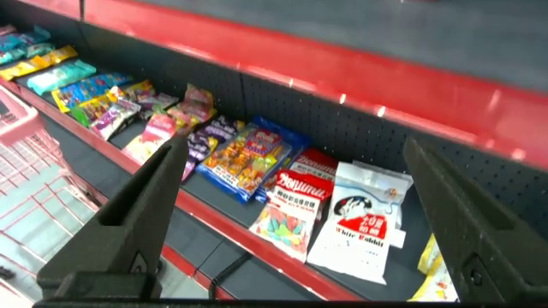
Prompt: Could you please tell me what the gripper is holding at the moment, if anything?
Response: Nothing, it's empty

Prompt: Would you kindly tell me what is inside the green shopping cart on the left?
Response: The shopping cart on the left is pink rather than green, and no items can be seen in the part that's in view.

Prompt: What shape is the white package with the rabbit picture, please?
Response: Roughly rectangular

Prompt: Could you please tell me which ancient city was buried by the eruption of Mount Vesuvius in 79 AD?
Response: The Roman city of Pompeii was buried by that eruption, as was nearby Herculaneum.

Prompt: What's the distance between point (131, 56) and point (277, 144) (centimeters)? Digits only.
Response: 68.6

